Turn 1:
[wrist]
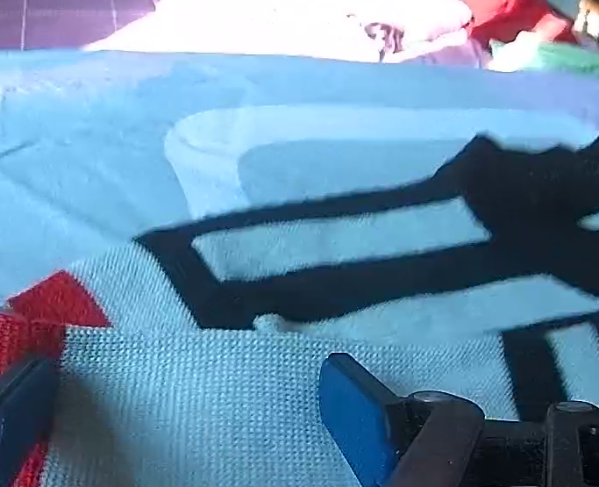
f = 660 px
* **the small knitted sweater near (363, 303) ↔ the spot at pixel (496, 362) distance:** 4.3 cm
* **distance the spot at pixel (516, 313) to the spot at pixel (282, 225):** 8.0 cm
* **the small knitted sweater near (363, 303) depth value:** 19.1 cm
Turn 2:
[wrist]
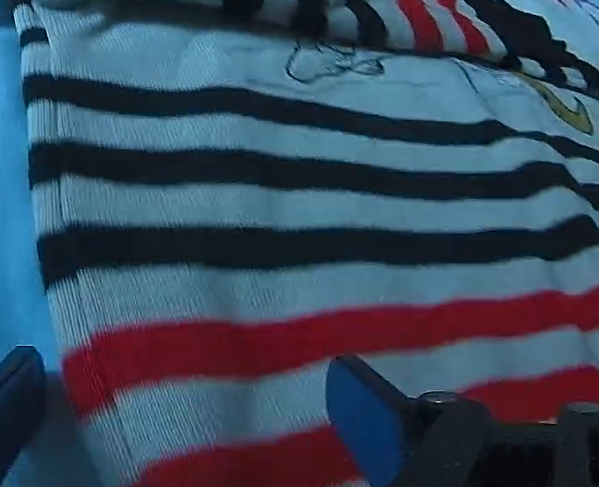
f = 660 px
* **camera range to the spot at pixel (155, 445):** 13.6 cm
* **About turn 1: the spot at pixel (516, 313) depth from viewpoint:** 20.4 cm
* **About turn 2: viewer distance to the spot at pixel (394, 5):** 32.7 cm
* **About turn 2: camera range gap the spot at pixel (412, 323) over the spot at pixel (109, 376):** 5.7 cm
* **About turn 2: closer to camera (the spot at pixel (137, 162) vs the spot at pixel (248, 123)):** The spot at pixel (137, 162)
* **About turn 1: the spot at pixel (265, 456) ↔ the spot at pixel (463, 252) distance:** 11.1 cm
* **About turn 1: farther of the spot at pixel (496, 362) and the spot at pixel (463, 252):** The spot at pixel (463, 252)
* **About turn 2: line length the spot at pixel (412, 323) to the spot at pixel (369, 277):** 2.0 cm
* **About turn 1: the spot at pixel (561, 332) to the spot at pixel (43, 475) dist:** 15.6 cm
